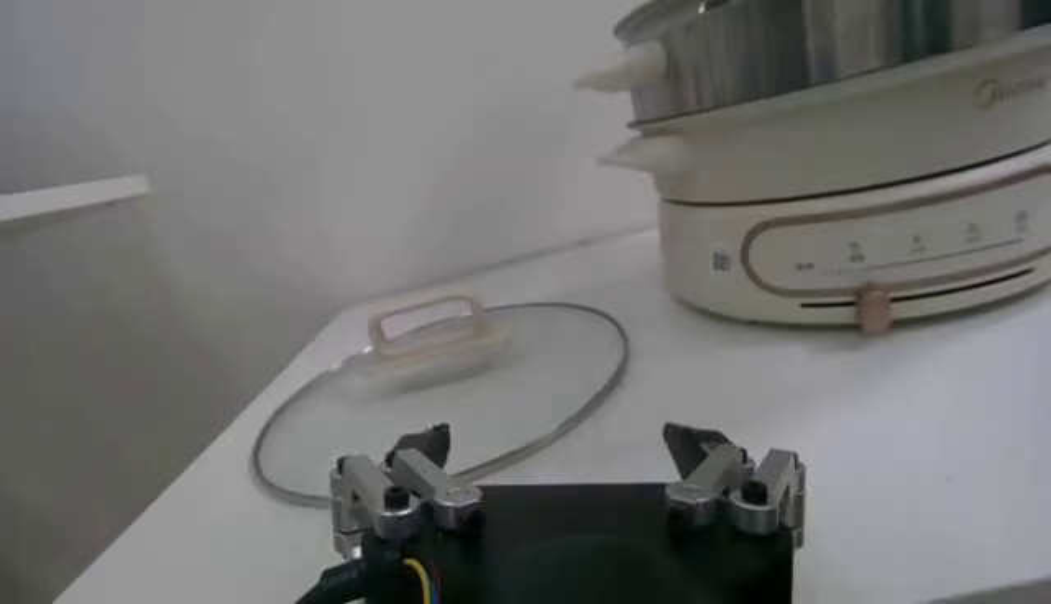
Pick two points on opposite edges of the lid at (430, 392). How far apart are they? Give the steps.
Real span ≈ 29.1 cm
Edges: (266, 423), (626, 357)
Apparent span = √((626 − 266)² + (423 − 357)²) = 366 px
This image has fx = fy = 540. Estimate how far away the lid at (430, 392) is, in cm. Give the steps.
Distance = focal length × real span / apparent span = 540 × 29.1 / 366 = 42.9 cm
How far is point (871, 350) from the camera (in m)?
0.31
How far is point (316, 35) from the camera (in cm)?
66.7
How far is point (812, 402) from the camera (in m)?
0.28
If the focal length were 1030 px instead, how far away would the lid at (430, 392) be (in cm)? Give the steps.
Distance = focal length × real span / apparent span = 1030 × 29.1 / 366 = 81.9 cm
